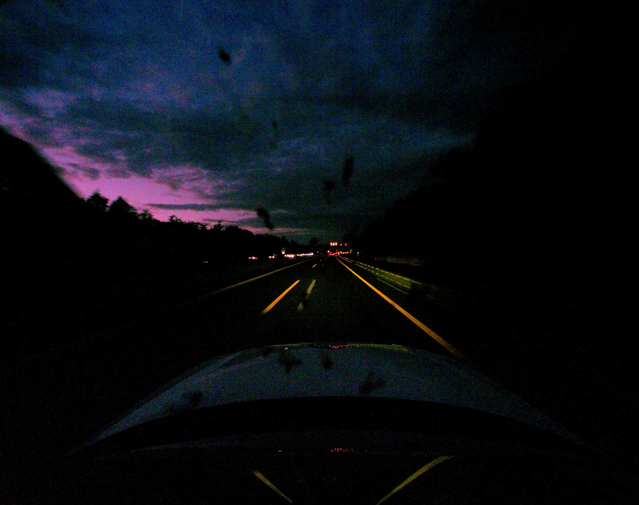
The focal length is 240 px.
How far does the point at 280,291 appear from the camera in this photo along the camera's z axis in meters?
9.33

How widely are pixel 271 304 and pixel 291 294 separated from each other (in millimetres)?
1728

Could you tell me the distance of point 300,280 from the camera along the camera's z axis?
13.2 meters

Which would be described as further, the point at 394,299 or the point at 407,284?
the point at 407,284

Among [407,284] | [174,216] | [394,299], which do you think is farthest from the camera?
[174,216]

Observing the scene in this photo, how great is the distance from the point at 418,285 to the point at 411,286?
0.57m

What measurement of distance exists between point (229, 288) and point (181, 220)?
268 ft

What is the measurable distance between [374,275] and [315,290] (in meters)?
6.42

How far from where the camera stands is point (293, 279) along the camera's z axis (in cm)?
1348

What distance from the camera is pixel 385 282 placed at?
37.2 feet

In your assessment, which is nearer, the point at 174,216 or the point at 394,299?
the point at 394,299

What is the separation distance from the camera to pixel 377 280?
12.4m

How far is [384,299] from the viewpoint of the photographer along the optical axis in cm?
749

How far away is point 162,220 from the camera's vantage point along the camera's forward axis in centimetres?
7338

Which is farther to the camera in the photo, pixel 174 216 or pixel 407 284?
pixel 174 216

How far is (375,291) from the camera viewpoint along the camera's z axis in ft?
29.8

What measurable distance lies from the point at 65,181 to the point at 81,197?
41.4 inches

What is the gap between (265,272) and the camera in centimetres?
1794

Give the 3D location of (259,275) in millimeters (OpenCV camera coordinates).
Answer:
(-4377, 1628, 16250)

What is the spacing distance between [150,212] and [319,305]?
209 feet

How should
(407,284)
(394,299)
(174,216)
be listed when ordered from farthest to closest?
(174,216), (407,284), (394,299)

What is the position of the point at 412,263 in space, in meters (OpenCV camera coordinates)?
(6.61, 0.92, 17.93)

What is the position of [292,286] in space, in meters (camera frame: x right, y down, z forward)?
(-1.38, 1.56, 10.64)
